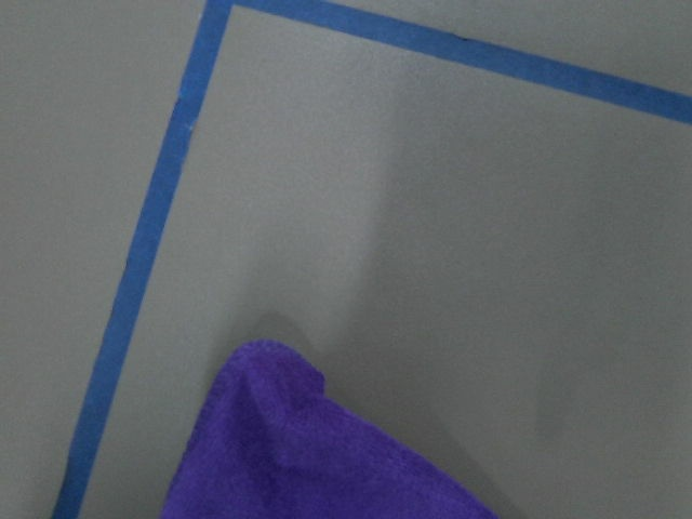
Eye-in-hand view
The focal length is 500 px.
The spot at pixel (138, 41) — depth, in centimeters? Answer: I'd say 18.3 centimeters.
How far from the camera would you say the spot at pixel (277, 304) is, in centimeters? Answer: Estimated at 17.8 centimeters.
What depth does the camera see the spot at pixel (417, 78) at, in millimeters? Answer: I'd estimate 181 millimeters.
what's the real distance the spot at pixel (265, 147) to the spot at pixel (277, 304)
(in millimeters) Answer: Roughly 57 millimeters.
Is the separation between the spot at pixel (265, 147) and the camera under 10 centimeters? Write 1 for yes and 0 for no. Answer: 0
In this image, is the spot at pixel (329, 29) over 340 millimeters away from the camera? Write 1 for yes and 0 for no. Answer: 0
